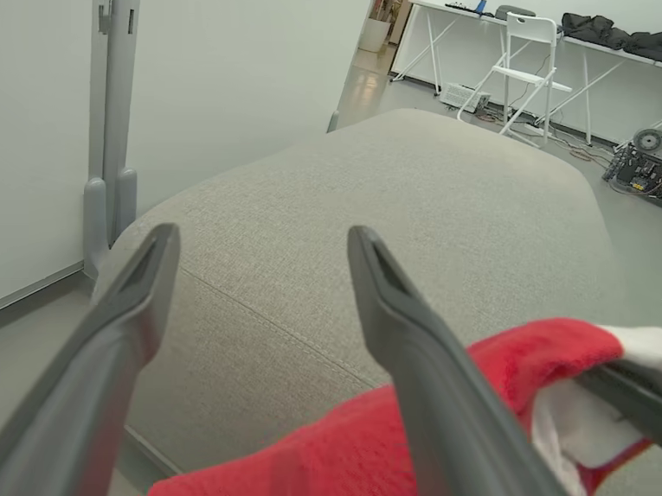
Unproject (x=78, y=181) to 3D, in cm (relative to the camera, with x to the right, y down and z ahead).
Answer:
(-39.2, -10.3, 59.8)

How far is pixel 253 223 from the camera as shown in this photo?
43.1cm

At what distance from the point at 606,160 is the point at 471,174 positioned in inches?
109.59

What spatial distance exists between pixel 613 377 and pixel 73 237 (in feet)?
2.36

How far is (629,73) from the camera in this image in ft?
9.98

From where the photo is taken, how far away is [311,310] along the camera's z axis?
36.7 centimetres

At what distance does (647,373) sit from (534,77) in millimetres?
2983

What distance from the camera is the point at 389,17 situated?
4.13m

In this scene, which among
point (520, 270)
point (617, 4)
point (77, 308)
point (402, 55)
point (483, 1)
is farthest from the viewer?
point (402, 55)

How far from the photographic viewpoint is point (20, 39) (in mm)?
416

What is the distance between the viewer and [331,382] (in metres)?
0.34

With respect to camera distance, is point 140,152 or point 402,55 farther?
point 402,55

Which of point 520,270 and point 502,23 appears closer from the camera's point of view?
point 520,270

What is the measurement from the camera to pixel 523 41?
2.97 metres

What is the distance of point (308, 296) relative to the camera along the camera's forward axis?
37.6 centimetres

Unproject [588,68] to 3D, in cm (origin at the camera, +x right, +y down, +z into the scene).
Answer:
(177.7, -125.6, 314.2)

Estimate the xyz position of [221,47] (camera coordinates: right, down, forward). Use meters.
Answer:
(-0.204, -0.387, 0.761)

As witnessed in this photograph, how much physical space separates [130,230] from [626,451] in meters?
0.42

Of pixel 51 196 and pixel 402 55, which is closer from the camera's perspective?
pixel 51 196

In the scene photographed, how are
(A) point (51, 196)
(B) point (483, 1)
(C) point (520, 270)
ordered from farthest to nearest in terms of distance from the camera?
(B) point (483, 1) → (A) point (51, 196) → (C) point (520, 270)

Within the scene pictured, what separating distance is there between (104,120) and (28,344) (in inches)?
14.63

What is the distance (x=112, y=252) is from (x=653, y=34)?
11.751ft

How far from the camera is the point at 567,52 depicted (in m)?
3.18
